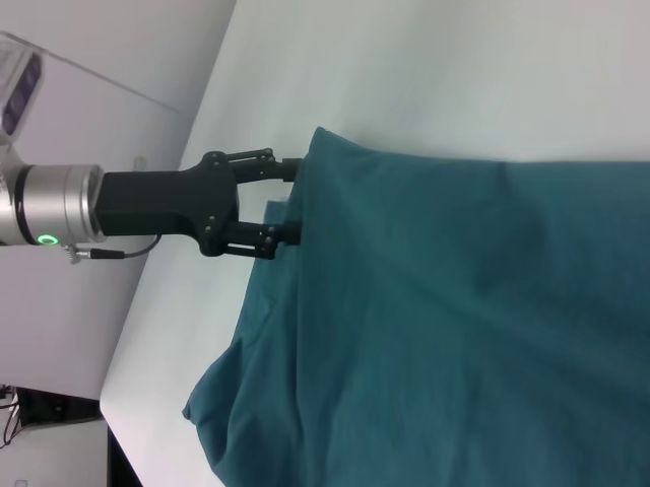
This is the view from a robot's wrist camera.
(1) Need the camera-distance difference: the spot at pixel 249,120 minus the spot at pixel 607,176. Report lengths in cm. Just the number.
Solution: 37.0
(2) Need the camera-distance difference: the spot at pixel 310,304 minus the spot at pixel 388,448. Report lengths in cm. Just the number.
Solution: 9.9
(3) Need the camera-distance difference: the spot at pixel 303,398 minus the spot at pixel 529,80. Report lengths in cm. Just the number.
Solution: 6.6
(4) what depth is the spot at pixel 528,77 at
Report lengths in cm. Just the number.
Solution: 33.5
